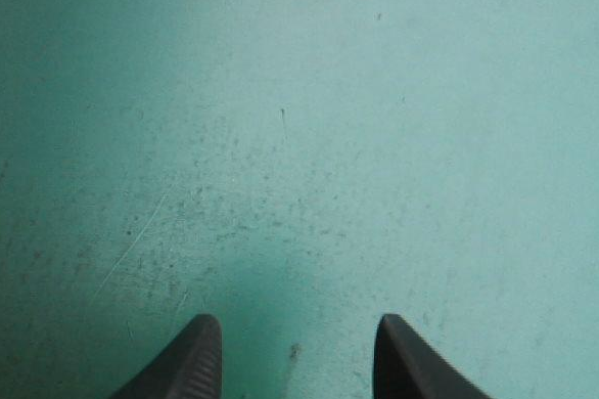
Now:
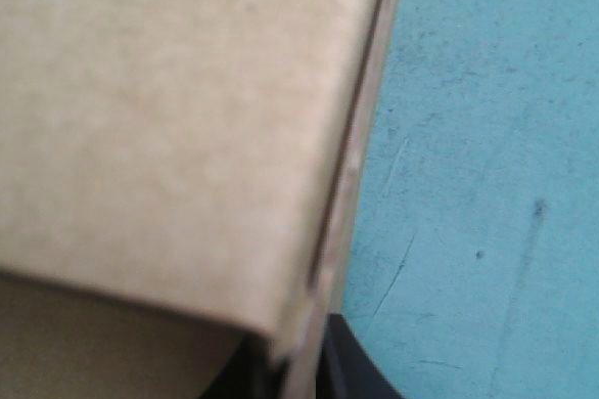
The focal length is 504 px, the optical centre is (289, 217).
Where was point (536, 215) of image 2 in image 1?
[291, 358]
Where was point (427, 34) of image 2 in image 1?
[205, 188]
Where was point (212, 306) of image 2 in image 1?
out of view
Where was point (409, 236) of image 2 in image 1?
hidden
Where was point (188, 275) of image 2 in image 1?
out of view
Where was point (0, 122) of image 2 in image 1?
out of view
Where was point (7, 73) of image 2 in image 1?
out of view
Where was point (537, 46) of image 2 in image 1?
[299, 200]
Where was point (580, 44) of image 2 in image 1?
[335, 197]
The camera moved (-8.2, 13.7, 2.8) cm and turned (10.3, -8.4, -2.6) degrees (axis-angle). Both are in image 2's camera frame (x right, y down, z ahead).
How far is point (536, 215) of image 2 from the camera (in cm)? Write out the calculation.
Match in image 1: (291, 358)
Lens distortion: small
Without the rotation = (291, 358) rotated by (-10.3, 8.4, 2.6) degrees = (359, 466)
Parallax in y = 466 - 215 = 251 px
Pixels from centre = 466 - 217 = 249 px
Depth = (focal length × move down - pixels from centre × move ahead) / parallax = (504 × 13.7 - 249 × 2.8) / 251 = (6904.8 - 697.2) / 251 = 6207.6 / 251 = 24.7 cm
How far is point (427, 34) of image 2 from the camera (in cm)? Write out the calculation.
Match in image 1: (205, 188)
Lens distortion: small
Without the rotation = (205, 188) rotated by (-10.3, 8.4, 2.6) degrees = (279, 277)
Parallax in y = 277 - 34 = 243 px
Pixels from centre = 277 - 217 = 60 px
Depth = (focal length × move down - pixels from centre × move ahead) / parallax = (504 × 13.7 - 60 × 2.8) / 243 = (6904.8 - 168) / 243 = 6736.8 / 243 = 27.7 cm
